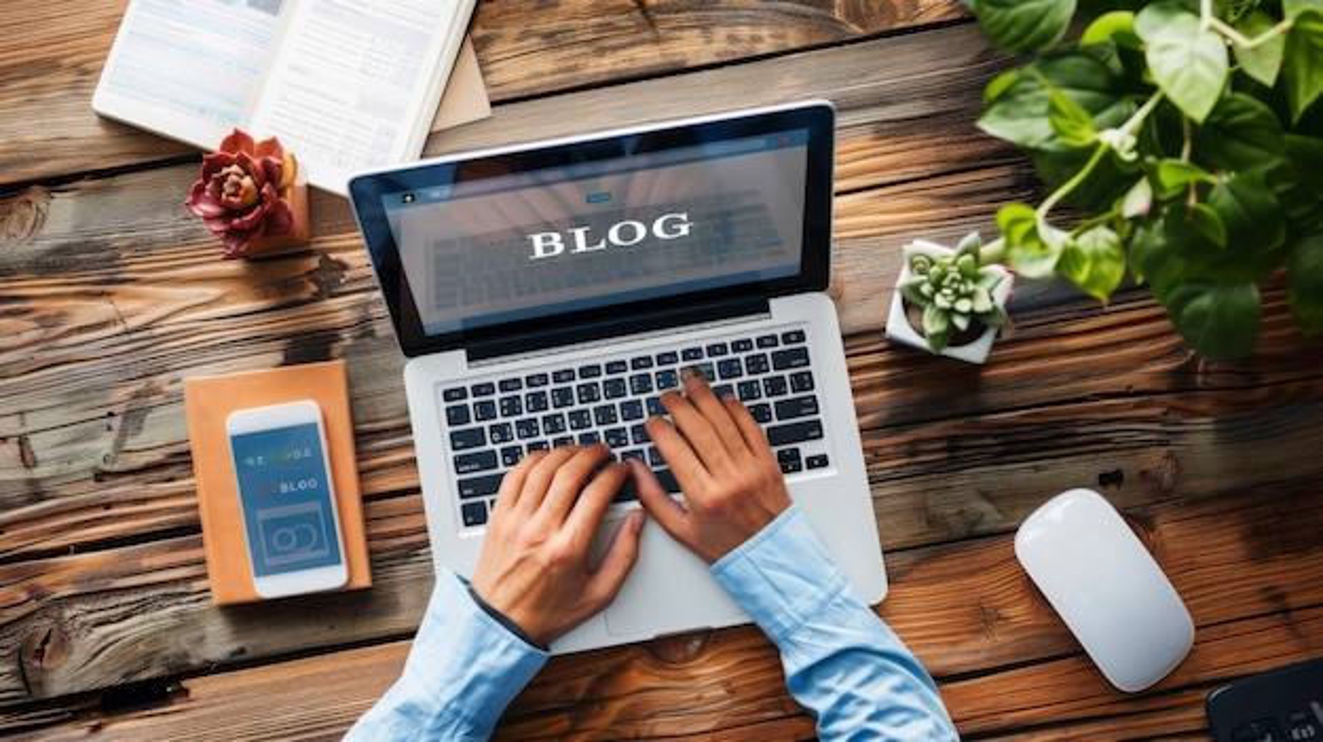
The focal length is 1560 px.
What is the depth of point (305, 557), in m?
1.06
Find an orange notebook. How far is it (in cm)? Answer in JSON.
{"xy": [222, 470], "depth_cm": 107.6}
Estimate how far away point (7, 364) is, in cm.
110.2
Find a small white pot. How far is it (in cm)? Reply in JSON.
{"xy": [914, 337], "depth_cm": 105.9}
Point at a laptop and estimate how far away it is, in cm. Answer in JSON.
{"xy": [620, 326], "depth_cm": 105.5}
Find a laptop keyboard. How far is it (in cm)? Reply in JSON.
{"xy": [624, 409], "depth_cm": 106.1}
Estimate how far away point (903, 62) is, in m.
1.10
